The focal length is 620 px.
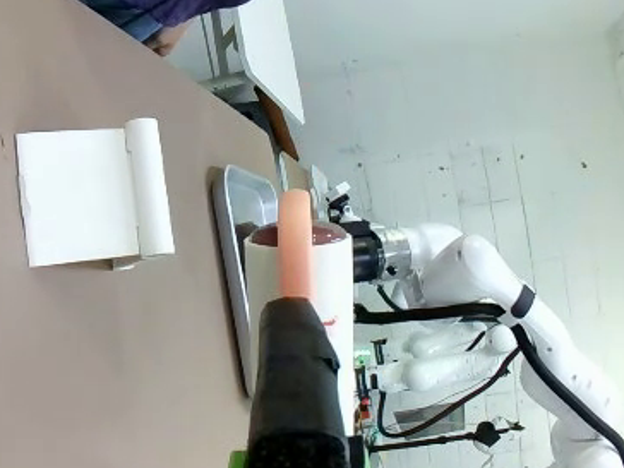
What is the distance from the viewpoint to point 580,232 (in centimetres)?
401.8

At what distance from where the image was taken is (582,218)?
4.023 metres

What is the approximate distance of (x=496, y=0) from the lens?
3.728m

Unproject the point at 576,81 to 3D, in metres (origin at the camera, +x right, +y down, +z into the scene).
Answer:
(1.893, -1.100, 4.105)

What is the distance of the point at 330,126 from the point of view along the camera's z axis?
4.475 metres

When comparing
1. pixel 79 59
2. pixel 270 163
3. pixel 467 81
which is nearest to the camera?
pixel 79 59

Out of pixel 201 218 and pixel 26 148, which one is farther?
pixel 201 218

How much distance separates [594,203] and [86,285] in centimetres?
411.7

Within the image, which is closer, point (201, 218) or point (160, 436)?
point (160, 436)

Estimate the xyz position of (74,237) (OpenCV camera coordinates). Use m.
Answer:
(-0.176, 0.001, 0.441)

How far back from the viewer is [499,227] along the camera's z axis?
415.8 centimetres

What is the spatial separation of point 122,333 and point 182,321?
0.151 metres

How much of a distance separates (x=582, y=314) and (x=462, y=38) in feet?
6.777

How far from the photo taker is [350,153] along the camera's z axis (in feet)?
14.504

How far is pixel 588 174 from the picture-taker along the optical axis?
4.032 metres

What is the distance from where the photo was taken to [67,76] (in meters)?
0.524

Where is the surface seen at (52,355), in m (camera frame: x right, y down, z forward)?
(-0.194, 0.090, 0.434)

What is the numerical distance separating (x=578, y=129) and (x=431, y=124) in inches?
41.48

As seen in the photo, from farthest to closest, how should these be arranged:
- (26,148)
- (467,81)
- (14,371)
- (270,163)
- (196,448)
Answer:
(467,81), (270,163), (196,448), (26,148), (14,371)

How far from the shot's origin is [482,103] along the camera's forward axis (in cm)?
424.9

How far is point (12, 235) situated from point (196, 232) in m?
0.382

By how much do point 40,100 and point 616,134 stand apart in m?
4.288

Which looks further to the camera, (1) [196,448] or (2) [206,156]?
(2) [206,156]
